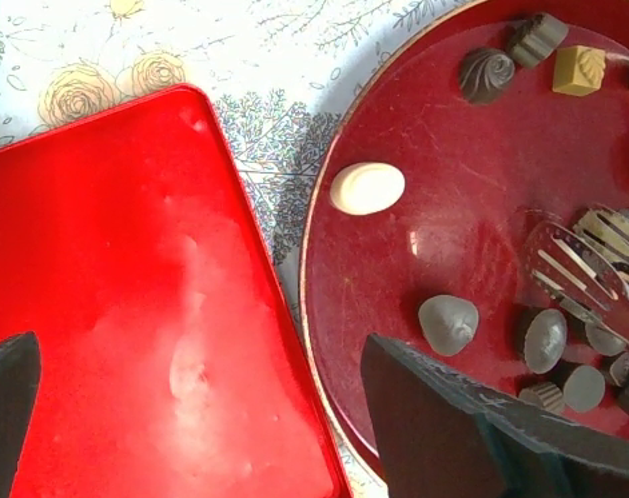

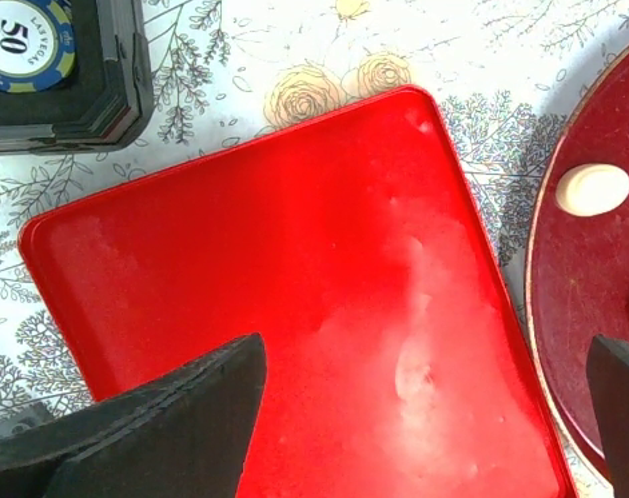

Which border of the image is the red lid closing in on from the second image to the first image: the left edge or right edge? left edge
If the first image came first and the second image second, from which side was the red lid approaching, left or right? left
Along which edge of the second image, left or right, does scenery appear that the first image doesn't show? left
